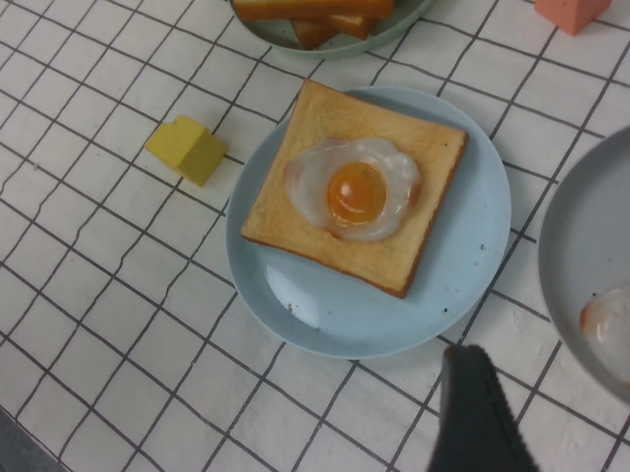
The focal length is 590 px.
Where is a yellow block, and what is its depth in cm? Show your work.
Pixel: (184, 145)
Edge pixels: (159, 126), (215, 167)
Size in the image = sqrt((215 - 159)^2 + (167 - 126)^2) = 69 px
Physical size ≈ 5.0 cm
Depth = focal length * physical size / size in the image = 590 * 5.0 / 69 = 42.8 cm
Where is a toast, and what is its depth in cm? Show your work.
Pixel: (333, 115)
Edge pixels: (277, 154), (434, 217)
Size in the image = sqrt((434 - 277)^2 + (217 - 154)^2) = 169 px
Physical size ≈ 11.7 cm
Depth = focal length * physical size / size in the image = 590 * 11.7 / 169 = 40.8 cm
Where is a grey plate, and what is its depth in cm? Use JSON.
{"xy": [621, 218], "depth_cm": 35.5}
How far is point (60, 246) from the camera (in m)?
0.480
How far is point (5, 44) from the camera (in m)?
0.599
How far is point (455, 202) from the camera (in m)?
0.388
